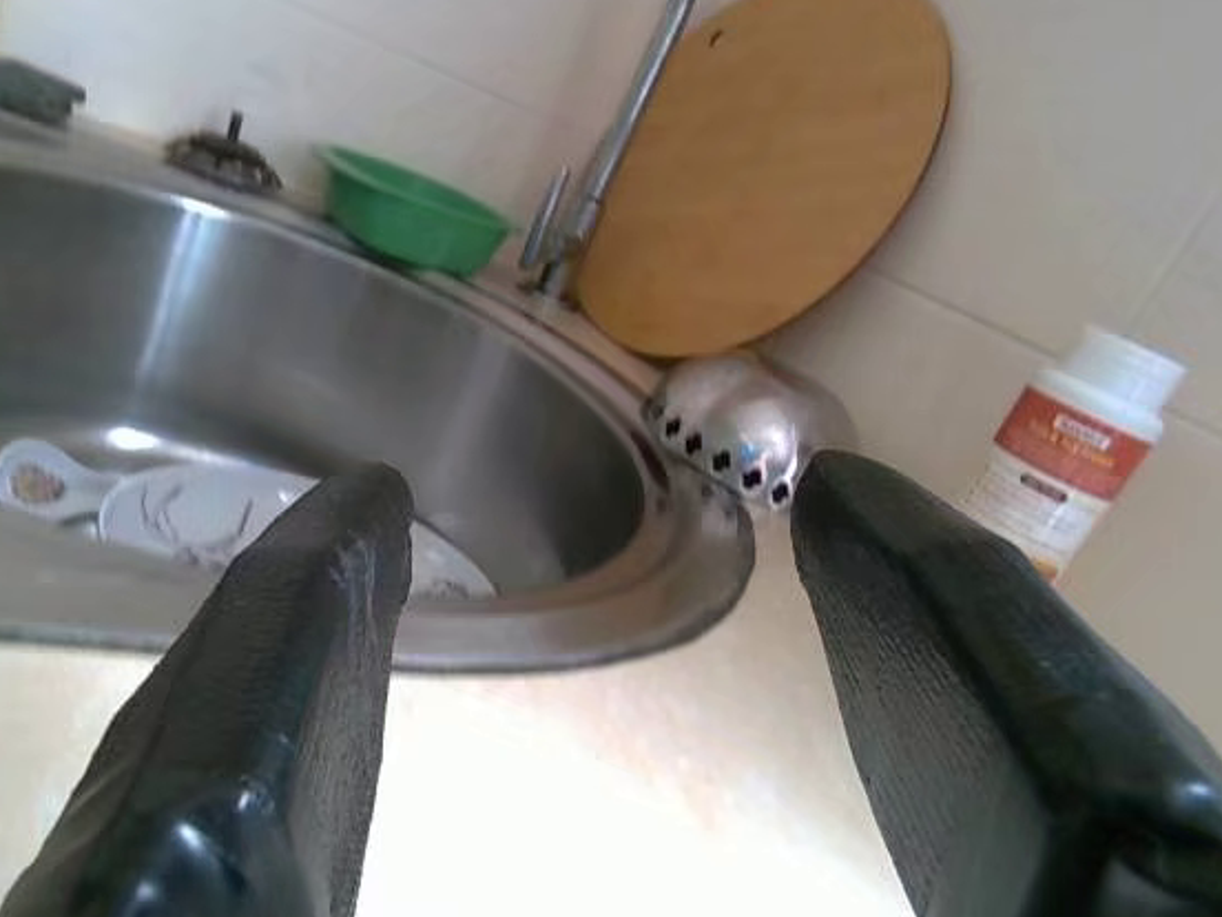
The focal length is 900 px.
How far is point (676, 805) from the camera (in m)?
0.200
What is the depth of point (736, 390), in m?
0.456
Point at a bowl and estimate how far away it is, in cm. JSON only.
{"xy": [408, 218], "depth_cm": 55.7}
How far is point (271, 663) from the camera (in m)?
0.062
